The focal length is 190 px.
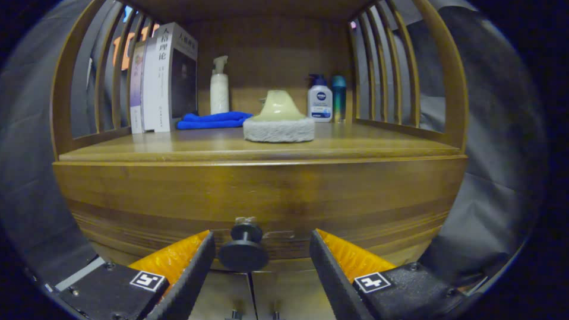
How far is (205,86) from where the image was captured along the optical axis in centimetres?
43.2

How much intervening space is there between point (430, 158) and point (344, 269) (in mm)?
160

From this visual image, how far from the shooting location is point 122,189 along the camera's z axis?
0.132 meters

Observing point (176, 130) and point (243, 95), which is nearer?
point (176, 130)

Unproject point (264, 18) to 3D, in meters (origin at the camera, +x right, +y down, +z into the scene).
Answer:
(-0.042, -0.454, 0.386)

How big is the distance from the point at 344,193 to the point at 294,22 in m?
0.533

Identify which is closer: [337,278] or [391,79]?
[337,278]

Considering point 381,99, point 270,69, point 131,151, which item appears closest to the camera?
point 131,151

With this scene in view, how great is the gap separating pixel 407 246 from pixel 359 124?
324 millimetres

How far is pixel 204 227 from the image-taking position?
14.9 cm

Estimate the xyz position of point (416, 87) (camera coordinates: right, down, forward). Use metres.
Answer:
(0.221, -0.134, 0.234)

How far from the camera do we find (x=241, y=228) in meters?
0.140

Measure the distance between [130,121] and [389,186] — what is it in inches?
17.71

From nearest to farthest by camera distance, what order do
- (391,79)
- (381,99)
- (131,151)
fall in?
(131,151) < (391,79) < (381,99)

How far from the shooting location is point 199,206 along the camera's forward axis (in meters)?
0.144

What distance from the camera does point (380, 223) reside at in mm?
170

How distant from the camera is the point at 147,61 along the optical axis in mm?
251

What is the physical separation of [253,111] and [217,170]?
36.4cm

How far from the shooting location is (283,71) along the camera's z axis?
0.445 metres

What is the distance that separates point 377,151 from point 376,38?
351mm

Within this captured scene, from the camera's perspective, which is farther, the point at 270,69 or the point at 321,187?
the point at 270,69

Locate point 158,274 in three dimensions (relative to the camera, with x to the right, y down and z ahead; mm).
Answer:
(-64, 71, 66)

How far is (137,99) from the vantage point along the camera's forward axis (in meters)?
0.276
